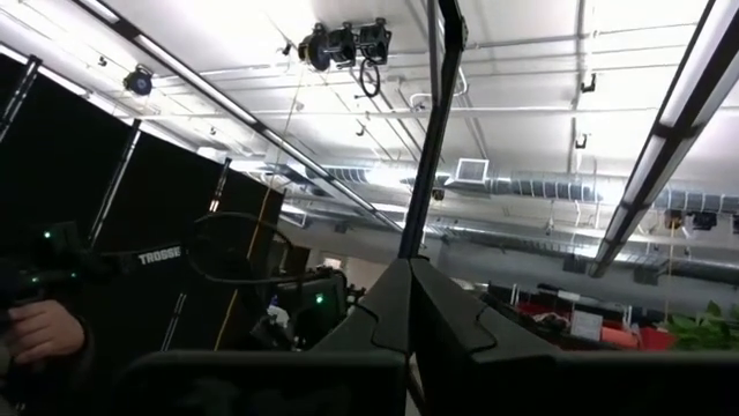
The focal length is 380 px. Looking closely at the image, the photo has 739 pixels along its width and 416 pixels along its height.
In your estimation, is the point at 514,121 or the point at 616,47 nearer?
the point at 616,47

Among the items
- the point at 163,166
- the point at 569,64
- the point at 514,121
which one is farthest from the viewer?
the point at 514,121

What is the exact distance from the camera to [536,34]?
2.333 metres

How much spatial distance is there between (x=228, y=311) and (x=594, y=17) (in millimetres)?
2792

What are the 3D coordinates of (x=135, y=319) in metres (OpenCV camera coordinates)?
(-1.216, 0.566, 1.909)

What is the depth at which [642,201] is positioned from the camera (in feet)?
8.225

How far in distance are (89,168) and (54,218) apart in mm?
268

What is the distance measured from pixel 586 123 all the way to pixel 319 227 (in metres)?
3.408

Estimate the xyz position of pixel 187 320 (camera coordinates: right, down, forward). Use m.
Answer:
(-1.044, 0.631, 2.110)

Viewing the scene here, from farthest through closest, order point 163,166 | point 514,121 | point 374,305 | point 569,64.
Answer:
point 514,121 > point 569,64 > point 163,166 > point 374,305

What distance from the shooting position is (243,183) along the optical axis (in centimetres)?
234.0

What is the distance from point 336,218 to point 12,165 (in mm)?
3714

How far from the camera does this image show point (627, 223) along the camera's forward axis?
2.914m

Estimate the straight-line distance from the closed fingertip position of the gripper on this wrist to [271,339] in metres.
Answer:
0.313

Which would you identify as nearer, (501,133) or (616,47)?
(616,47)

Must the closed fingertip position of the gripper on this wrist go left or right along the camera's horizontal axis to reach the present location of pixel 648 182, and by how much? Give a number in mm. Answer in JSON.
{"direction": "right", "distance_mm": 1689}

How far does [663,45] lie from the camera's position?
7.168 ft

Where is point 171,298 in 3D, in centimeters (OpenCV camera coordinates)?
(-110.2, 49.1, 204.7)

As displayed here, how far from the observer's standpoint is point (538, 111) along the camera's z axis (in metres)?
2.920

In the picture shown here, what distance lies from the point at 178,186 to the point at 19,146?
26.04 inches

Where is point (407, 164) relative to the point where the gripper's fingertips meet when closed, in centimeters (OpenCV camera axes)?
(38.3, -51.1, 397.6)

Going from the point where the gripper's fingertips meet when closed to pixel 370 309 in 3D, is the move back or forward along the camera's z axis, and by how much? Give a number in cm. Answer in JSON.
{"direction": "back", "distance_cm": 3.7}

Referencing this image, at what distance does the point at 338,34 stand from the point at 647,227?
11.107 feet

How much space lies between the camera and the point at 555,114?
115.34 inches

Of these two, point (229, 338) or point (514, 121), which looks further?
point (514, 121)

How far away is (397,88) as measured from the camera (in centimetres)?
305.8

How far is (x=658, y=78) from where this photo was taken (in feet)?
7.821
